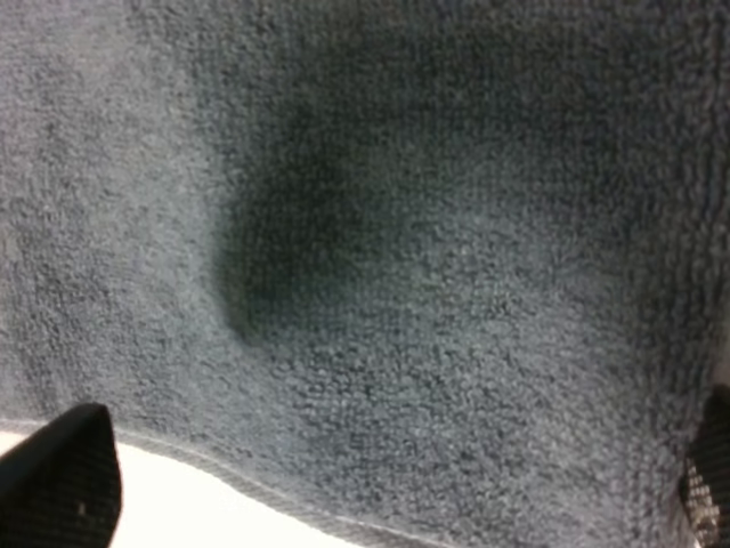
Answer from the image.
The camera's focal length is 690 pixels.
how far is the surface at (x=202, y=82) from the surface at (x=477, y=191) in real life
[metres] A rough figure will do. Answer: 0.06 metres
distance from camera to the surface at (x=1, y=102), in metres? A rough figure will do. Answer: 0.16 metres
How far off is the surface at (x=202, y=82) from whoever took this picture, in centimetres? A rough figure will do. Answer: 14 centimetres
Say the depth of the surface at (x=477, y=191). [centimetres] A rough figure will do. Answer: 12 centimetres
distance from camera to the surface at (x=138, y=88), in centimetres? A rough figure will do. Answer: 14 centimetres
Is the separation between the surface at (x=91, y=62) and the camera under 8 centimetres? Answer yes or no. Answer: no
